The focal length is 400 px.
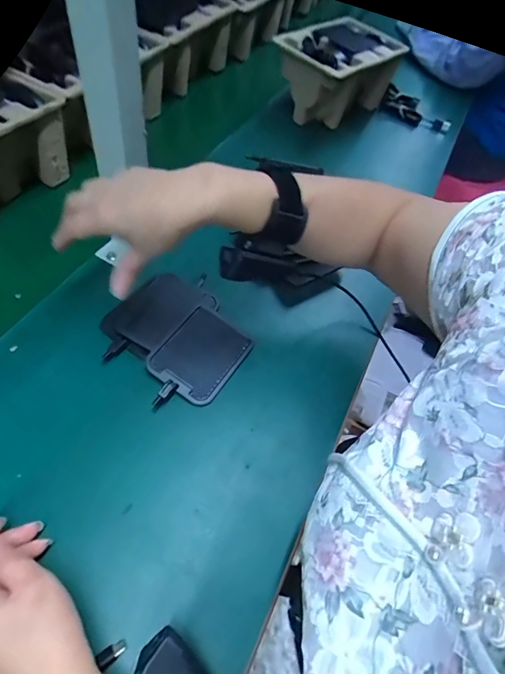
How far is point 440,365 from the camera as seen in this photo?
217 millimetres

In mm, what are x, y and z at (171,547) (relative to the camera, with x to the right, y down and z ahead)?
(-66, 172, 328)

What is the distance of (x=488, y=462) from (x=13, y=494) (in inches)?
13.80

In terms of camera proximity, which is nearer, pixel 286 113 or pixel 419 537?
pixel 419 537

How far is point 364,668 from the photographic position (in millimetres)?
192

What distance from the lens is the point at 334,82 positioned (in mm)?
630

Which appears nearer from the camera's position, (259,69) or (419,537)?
(419,537)

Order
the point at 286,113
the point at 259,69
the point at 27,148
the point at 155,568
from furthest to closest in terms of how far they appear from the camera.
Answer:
the point at 259,69, the point at 286,113, the point at 27,148, the point at 155,568

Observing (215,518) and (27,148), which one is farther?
(27,148)

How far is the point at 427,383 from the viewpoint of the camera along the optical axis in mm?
218

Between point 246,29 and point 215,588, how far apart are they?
965mm

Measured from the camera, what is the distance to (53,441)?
36.4 cm

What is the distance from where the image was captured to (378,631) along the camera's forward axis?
194 millimetres

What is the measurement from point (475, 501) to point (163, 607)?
247 millimetres

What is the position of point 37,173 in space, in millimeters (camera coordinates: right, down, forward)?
(-286, -218, 536)

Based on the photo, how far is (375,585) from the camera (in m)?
0.201

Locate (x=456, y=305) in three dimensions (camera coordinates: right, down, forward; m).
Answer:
(0.119, -0.019, 0.234)

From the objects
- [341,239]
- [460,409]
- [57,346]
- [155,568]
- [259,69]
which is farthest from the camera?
[259,69]

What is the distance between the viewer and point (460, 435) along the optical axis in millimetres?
188

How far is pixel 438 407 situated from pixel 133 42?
1.214 feet

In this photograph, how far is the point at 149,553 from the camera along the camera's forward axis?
325mm

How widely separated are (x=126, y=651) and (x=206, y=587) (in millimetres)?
67

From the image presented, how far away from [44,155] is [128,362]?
312 millimetres
